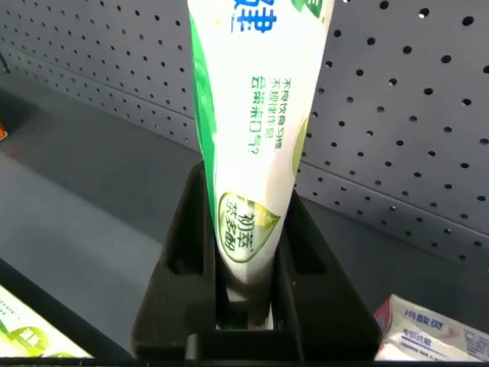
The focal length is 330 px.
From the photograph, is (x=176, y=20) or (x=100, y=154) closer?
(x=176, y=20)

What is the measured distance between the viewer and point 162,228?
0.36 metres

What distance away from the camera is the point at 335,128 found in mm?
315

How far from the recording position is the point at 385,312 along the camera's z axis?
0.26 m

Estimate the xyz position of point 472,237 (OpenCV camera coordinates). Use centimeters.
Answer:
(20.4, 4.8, 31.8)

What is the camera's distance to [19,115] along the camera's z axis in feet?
1.52

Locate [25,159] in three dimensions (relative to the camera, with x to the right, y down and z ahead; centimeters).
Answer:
(-28.9, -3.2, 41.2)

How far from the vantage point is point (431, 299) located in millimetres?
327

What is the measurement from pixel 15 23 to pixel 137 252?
0.38m

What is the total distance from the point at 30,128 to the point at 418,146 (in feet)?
1.57

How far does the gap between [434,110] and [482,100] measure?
28mm

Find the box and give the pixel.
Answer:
(252, 121)

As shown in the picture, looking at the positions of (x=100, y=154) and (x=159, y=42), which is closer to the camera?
(x=159, y=42)

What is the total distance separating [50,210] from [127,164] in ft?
0.35

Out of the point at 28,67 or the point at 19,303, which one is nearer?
the point at 19,303

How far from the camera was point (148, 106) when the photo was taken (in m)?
0.42

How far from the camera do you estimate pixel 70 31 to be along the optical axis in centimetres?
40.5

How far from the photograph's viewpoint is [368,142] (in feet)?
1.01
